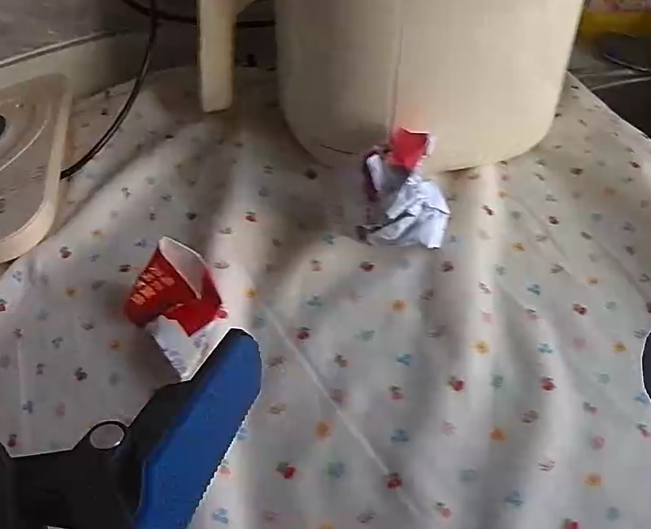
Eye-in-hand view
From the camera's point of view, is the spot at pixel (359, 304) or the spot at pixel (574, 474) farther away?
Answer: spot at pixel (359, 304)
Report the depth value at the spot at pixel (369, 513). Use meters. Number only.
Answer: 0.193
What depth does the camera see the spot at pixel (240, 128) at, in meters? Number only.
Answer: 0.355
How much farther than the spot at pixel (627, 483) is the spot at pixel (92, 275) from the camera, in meters? Number only.
Answer: 0.098
At what distance from the camera does the spot at pixel (457, 153) appear, in meters? Number only.
Answer: 0.314
